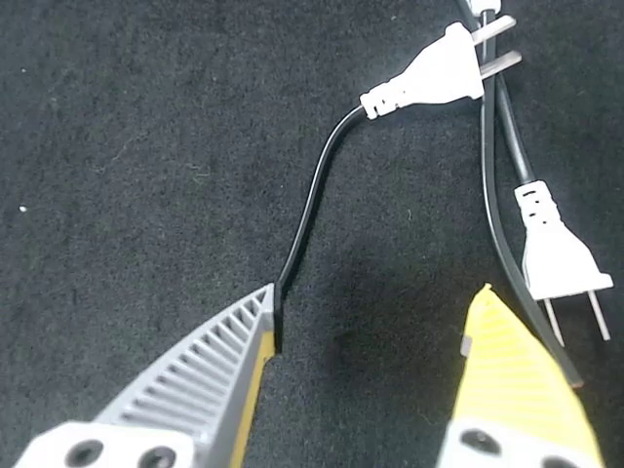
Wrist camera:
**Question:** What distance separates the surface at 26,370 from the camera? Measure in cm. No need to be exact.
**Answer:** 16 cm

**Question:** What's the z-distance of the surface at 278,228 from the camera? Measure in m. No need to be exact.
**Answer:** 0.16 m

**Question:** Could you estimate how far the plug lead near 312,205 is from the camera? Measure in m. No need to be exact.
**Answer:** 0.16 m

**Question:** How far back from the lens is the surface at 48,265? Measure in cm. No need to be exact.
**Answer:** 17 cm

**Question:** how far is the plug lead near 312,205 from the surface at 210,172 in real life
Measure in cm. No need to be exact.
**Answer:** 4 cm

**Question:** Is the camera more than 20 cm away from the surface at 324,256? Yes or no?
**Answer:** no

